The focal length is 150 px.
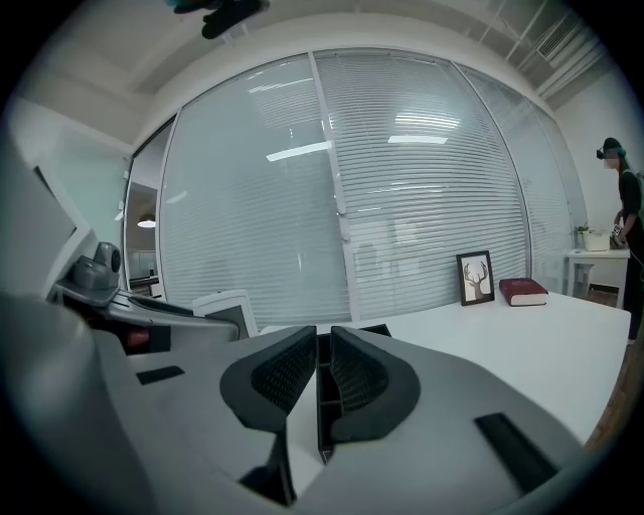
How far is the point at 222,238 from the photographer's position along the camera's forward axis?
0.642 metres

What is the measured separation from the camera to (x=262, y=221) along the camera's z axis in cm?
61.7

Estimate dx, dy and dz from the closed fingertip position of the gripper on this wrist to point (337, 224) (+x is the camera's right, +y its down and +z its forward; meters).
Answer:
(0.065, -0.167, 0.471)

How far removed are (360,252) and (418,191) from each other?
13.85 inches

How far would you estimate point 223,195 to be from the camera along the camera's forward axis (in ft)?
2.101

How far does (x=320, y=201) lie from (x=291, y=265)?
279 millimetres

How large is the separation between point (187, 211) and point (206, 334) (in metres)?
0.942

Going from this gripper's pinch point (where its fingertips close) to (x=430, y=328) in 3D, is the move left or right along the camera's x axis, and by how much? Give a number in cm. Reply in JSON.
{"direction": "right", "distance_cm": 35.1}

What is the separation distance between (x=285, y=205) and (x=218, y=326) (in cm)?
57.1

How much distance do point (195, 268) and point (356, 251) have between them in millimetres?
812

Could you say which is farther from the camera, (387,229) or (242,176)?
(242,176)

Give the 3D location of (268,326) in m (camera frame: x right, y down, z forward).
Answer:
(-0.243, 0.323, 0.623)

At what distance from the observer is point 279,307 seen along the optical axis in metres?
0.613

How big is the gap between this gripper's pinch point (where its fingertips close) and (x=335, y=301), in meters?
0.496

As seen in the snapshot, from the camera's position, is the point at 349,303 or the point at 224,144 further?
the point at 224,144

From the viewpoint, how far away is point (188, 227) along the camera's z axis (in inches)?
26.51

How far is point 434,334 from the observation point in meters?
0.361

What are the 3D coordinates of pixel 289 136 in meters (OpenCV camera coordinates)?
(-0.155, -0.552, 0.597)

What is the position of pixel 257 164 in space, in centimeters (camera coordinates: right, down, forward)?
(-30.5, -42.0, 61.8)

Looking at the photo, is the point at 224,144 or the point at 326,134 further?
the point at 224,144

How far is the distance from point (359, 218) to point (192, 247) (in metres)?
0.850

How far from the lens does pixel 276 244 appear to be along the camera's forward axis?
0.610 m

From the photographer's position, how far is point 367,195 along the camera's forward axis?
0.561 metres

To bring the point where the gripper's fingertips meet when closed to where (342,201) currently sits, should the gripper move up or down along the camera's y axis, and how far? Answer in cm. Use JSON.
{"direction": "up", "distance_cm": 25.5}

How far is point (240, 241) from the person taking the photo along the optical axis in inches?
24.82
